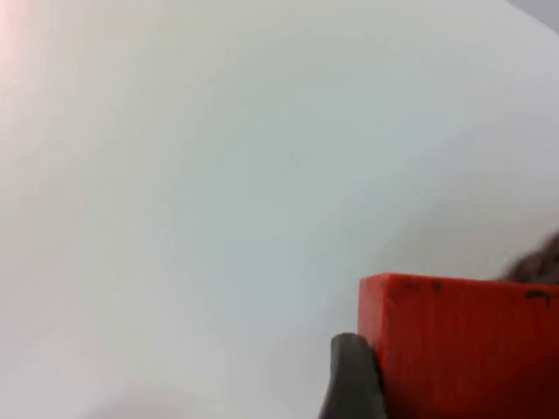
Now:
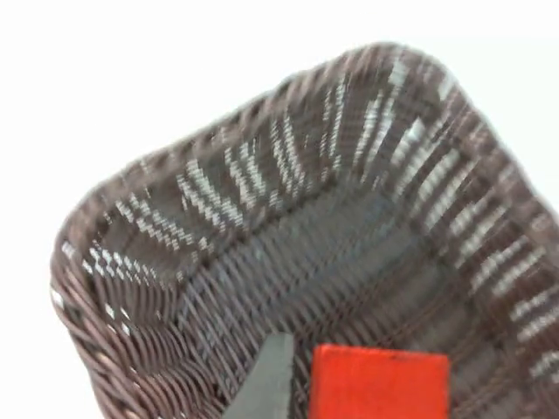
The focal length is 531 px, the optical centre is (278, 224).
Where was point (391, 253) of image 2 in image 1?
out of view
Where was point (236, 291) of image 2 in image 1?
out of view
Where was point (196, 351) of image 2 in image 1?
out of view
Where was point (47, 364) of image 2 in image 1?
out of view
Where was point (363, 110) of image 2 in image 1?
out of view
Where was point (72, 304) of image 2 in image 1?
out of view
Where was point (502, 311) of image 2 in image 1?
out of view
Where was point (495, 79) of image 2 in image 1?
[237, 381]
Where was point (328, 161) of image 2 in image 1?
out of view
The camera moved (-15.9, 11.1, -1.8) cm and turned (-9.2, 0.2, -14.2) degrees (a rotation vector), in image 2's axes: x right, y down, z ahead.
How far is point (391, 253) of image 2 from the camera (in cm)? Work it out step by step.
Match in image 1: out of view, so can't triangulate
Depth ≈ 26.8 cm
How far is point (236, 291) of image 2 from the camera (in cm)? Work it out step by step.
Match in image 1: out of view, so can't triangulate
Depth ≈ 26.1 cm
